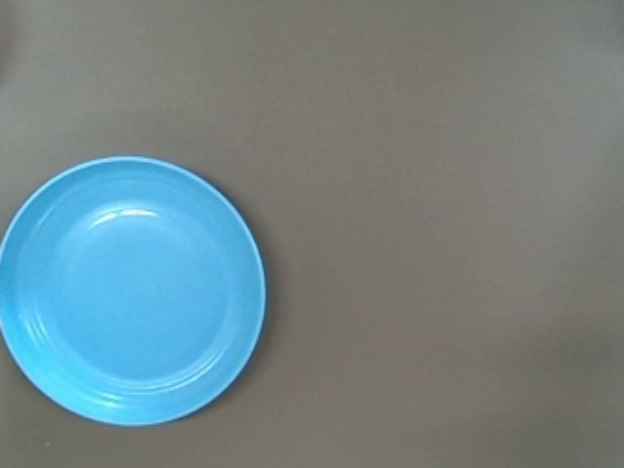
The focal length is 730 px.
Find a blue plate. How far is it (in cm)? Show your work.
Location: (129, 289)
Edge pixels: (130, 157), (130, 423)
Size in the image = 423 − 157 = 266 px
Physical size ≈ 19.8 cm
Depth = focal length × physical size / size in the image = 730 × 19.8 / 266 = 54.3 cm
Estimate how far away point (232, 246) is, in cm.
54.0
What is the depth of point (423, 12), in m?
0.537
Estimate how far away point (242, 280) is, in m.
0.543
